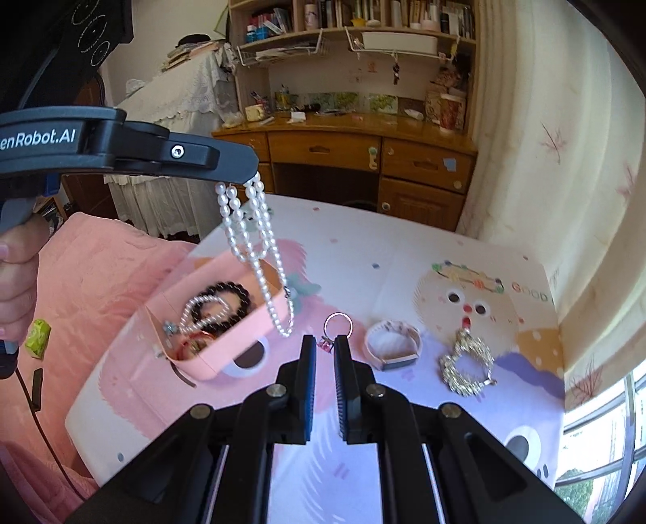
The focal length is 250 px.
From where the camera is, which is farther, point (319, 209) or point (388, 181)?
point (388, 181)

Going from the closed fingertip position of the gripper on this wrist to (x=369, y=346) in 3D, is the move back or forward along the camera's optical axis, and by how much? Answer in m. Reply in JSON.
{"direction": "forward", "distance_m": 0.152}

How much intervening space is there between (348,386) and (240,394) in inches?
8.50

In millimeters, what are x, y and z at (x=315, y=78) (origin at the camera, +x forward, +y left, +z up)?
(1084, 46, 1150)

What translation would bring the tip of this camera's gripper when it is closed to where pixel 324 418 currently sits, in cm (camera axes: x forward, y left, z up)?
(9.6, 0.0, -10.9)

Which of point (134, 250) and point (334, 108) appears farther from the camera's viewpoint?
point (334, 108)

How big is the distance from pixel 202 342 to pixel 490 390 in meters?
0.363

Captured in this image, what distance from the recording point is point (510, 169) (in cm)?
34.4

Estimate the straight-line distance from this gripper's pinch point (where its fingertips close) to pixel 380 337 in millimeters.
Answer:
177

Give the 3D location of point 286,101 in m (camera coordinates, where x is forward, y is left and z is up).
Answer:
(1.191, 0.224, 1.057)

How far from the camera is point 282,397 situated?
0.075 meters

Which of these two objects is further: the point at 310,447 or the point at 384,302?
the point at 384,302

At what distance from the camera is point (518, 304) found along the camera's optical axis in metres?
0.300

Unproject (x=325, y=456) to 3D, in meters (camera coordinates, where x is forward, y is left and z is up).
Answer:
(0.196, -0.001, -0.176)

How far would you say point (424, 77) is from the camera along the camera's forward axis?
858mm

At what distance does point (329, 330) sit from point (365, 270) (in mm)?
117

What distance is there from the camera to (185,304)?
0.328 meters

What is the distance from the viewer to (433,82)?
839 millimetres

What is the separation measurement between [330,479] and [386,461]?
195 millimetres

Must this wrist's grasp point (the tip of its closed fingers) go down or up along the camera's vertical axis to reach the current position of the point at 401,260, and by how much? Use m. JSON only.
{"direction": "up", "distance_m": 0.063}

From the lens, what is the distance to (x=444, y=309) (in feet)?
1.013

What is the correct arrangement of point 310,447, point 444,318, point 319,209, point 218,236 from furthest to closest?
1. point 319,209
2. point 218,236
3. point 444,318
4. point 310,447

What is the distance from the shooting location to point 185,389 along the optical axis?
0.246 metres

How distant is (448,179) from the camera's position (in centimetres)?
76.1

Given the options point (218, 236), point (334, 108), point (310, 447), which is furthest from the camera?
point (334, 108)

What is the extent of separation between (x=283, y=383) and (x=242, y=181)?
0.292 feet

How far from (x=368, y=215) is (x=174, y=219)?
151.4 centimetres
